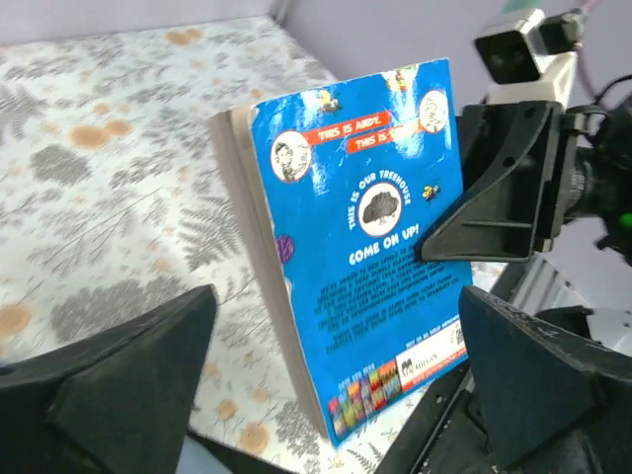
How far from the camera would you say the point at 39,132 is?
523 millimetres

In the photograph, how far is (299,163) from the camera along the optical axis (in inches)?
7.68

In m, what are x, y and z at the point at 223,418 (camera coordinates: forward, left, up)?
(0.416, 0.090, -0.177)

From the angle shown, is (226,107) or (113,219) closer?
(113,219)

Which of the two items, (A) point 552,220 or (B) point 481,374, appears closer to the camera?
(B) point 481,374

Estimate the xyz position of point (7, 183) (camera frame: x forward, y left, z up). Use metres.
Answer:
(0.471, 0.331, 0.058)

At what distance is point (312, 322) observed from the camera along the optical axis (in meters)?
0.219

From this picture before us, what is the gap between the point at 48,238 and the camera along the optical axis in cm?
45.3

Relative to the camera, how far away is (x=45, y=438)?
0.067 metres

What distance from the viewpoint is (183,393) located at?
0.401ft

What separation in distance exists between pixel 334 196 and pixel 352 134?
0.101ft

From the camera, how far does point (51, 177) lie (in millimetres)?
495

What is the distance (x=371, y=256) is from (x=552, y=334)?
137 mm

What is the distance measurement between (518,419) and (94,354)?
0.093 meters

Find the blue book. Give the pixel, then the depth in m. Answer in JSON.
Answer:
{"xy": [362, 237], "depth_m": 0.223}

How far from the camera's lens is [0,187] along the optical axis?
1.527 feet

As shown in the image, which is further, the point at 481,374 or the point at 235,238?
the point at 235,238

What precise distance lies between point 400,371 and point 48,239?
1.282 ft
